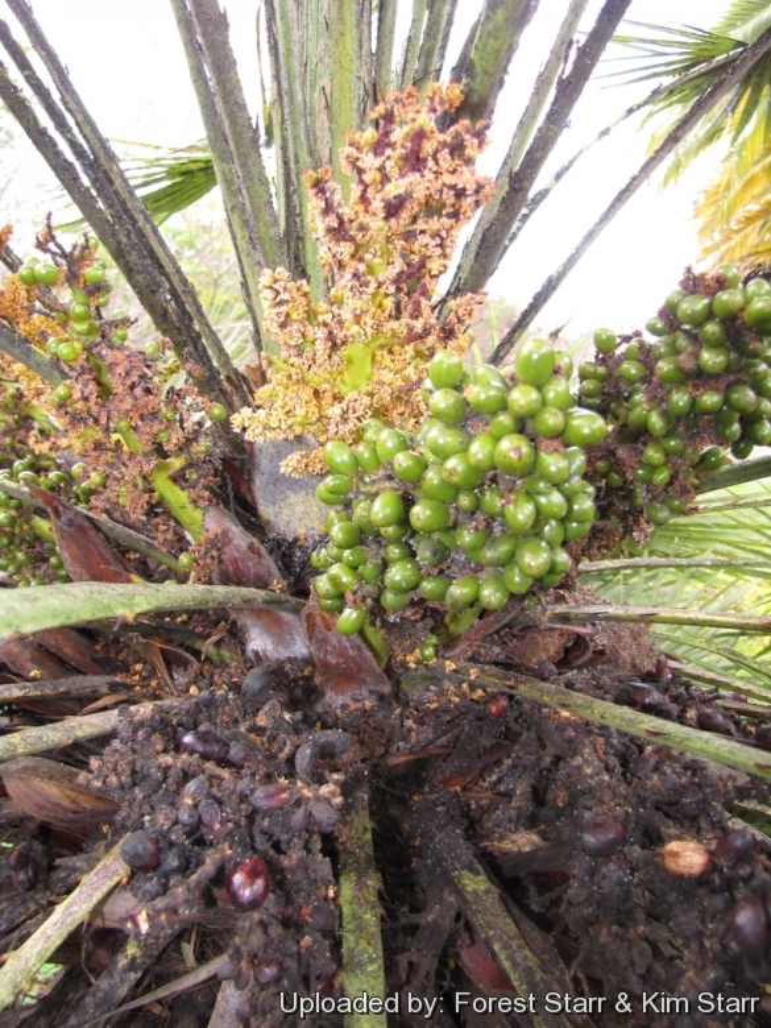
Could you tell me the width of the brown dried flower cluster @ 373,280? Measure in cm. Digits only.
9.7
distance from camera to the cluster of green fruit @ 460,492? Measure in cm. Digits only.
30.4
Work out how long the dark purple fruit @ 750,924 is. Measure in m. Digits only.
0.018
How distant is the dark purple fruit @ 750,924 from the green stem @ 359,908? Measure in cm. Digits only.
14.0
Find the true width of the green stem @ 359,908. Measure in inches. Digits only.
0.6
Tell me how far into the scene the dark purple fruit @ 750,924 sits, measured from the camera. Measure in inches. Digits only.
10.8
